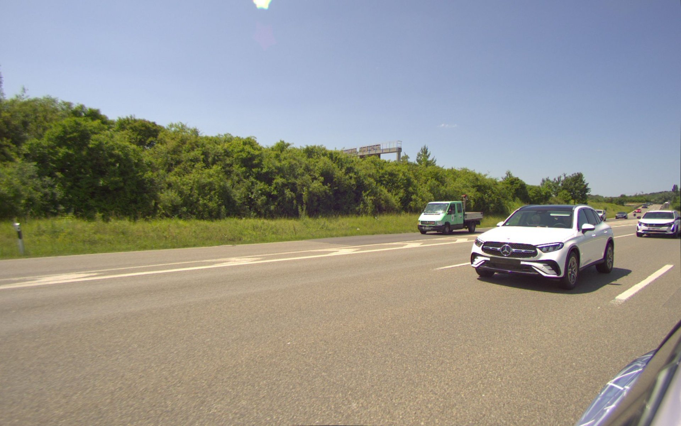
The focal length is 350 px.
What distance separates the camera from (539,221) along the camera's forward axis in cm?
902

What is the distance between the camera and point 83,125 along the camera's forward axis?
18014 millimetres

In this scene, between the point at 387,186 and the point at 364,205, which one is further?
the point at 387,186

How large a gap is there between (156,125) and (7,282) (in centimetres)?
2019

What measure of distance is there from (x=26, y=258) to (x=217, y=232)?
817 centimetres

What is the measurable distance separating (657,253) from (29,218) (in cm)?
2428

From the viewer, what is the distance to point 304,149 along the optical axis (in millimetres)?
31726

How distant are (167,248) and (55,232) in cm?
471

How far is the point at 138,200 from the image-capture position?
1900 centimetres

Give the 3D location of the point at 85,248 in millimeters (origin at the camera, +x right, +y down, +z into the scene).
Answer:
(-8647, 1303, 12146)

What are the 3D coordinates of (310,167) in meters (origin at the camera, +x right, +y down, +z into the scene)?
(-2.02, -3.16, 27.93)

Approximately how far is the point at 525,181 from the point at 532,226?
63.3 metres

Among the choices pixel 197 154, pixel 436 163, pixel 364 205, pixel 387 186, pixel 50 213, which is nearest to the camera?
pixel 50 213

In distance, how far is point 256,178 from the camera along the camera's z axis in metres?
25.0

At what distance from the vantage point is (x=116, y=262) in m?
9.63

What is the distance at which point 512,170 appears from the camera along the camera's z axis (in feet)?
229

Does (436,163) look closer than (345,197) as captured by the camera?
No

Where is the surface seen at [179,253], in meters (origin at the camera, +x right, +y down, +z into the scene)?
(-5.22, 1.43, 11.74)

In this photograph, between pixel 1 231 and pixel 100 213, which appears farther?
pixel 100 213

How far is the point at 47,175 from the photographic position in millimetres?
18302

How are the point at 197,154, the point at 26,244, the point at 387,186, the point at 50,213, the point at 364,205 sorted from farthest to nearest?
the point at 387,186, the point at 364,205, the point at 197,154, the point at 50,213, the point at 26,244

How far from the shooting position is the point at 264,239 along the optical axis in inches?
674

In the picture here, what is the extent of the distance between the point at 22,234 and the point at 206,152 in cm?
1212
